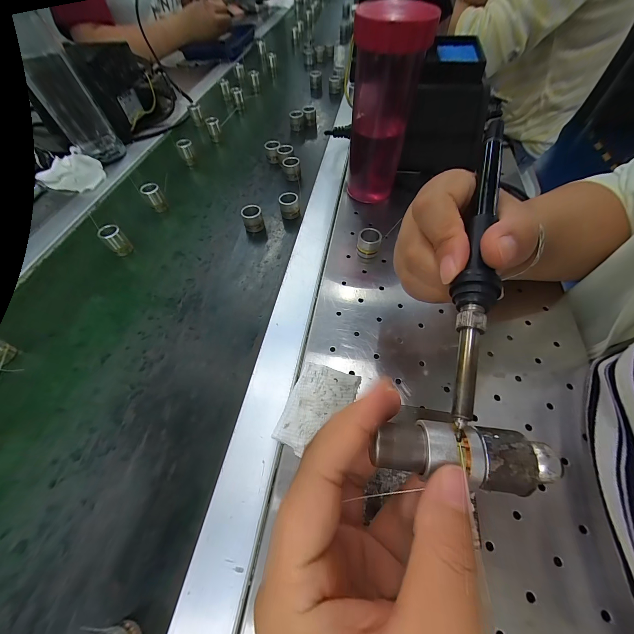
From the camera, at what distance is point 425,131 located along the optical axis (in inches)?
13.06

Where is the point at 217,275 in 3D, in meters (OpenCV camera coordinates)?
(-0.110, -0.046, 0.303)

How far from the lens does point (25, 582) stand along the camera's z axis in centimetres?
17.6

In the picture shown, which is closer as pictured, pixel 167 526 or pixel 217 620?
pixel 217 620

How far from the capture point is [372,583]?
11.8cm

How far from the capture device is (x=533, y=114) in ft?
2.113

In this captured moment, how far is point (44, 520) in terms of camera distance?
19.3 centimetres

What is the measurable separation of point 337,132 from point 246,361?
1.110 ft

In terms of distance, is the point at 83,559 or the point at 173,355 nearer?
the point at 83,559

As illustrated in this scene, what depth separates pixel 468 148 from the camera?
0.356 meters

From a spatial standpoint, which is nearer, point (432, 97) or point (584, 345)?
point (584, 345)

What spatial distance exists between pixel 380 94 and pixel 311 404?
35.4cm

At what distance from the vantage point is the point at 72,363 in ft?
0.841

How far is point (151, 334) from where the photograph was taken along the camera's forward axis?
0.271 meters

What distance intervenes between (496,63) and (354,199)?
479 millimetres

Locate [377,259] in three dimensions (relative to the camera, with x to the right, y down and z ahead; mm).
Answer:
(67, -63, 301)

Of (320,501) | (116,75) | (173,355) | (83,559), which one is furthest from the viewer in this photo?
(116,75)

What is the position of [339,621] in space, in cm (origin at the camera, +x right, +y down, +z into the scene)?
(0.7, 9.5, 8.5)

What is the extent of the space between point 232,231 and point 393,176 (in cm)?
21.8

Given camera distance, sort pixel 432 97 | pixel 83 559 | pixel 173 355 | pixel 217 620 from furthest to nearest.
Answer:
1. pixel 432 97
2. pixel 173 355
3. pixel 83 559
4. pixel 217 620

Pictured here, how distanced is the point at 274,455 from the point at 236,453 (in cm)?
2.8

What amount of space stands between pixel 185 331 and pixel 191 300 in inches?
1.44

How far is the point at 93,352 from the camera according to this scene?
0.262 m
